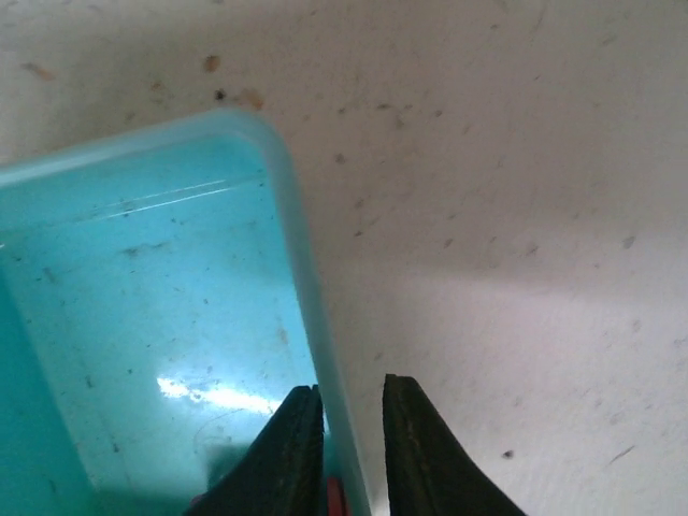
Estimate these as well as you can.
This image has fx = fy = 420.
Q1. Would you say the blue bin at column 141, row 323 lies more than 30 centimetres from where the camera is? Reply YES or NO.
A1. NO

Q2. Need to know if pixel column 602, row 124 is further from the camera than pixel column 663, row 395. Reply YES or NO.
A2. NO

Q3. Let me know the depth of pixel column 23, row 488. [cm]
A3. 12.9 centimetres

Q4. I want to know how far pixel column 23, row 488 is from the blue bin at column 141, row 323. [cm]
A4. 6.3 centimetres

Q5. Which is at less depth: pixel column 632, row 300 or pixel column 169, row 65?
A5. pixel column 169, row 65

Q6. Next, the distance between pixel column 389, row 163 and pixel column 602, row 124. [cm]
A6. 6.4 centimetres

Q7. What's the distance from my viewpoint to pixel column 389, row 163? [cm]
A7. 12.2 centimetres

